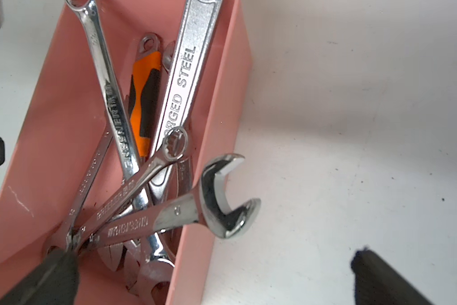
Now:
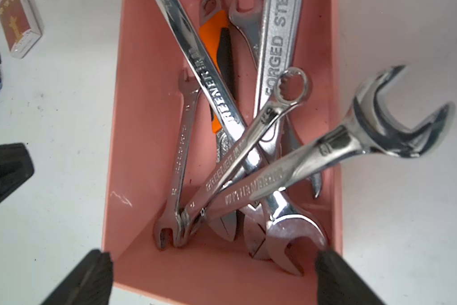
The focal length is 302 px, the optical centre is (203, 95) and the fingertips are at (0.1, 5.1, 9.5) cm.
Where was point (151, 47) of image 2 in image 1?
[80, 72]
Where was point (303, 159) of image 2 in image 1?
[162, 213]
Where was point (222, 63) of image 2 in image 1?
[145, 100]
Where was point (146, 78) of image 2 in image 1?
[68, 98]
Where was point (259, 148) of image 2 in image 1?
[147, 190]
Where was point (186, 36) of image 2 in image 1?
[104, 73]
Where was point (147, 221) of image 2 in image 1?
[40, 235]
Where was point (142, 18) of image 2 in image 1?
[73, 45]
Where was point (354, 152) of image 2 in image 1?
[193, 220]
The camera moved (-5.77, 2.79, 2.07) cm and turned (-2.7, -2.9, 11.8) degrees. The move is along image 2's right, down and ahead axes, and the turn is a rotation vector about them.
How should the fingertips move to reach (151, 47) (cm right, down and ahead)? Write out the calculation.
In image 1: (80, 72)
Lens distortion: small
With the camera's turn undone = (80, 72) rotated by (2.7, 2.9, -11.8) degrees = (94, 82)
Disparity in x = 94 - 151 = -57 px
Pixels from centre = 94 - 203 = -109 px
Depth = (focal length * move right - pixels from centre * move ahead) / disparity = (302 * (-5.77) - (-109) * 2.07) / (-57) = (-1742.54 - (-225.63)) / (-57) = -1516.91 / (-57) = 26.6 cm
Right of the camera: about -4.6 cm
Down from the camera: about -3.9 cm
Offset = (right, down, depth) - fingertips = (-4.6, -3.9, 26.6) - (0.1, 5.1, 9.5) = (-4.7, -9.0, 17.1) cm
If I closed now, would that point be between the fingertips? no
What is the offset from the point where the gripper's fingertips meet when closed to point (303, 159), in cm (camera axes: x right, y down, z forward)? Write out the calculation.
In image 1: (162, 213)
Lens distortion: small
With the camera's turn undone = (162, 213) rotated by (2.7, 2.9, -11.8) degrees = (201, 201)
Disparity in x = 201 - 303 = -102 px
Pixels from centre = 201 - 203 = -2 px
Depth = (focal length * move right - pixels from centre * move ahead) / disparity = (302 * (-5.77) - (-2) * 2.07) / (-102) = (-1742.54 - (-4.14)) / (-102) = -1738.4 / (-102) = 17.0 cm
Right of the camera: about 5.6 cm
Down from the camera: about 3.4 cm
Offset = (right, down, depth) - fingertips = (5.6, 3.4, 17.0) - (0.1, 5.1, 9.5) = (5.5, -1.7, 7.5) cm
If I closed now, would that point be between the fingertips? no
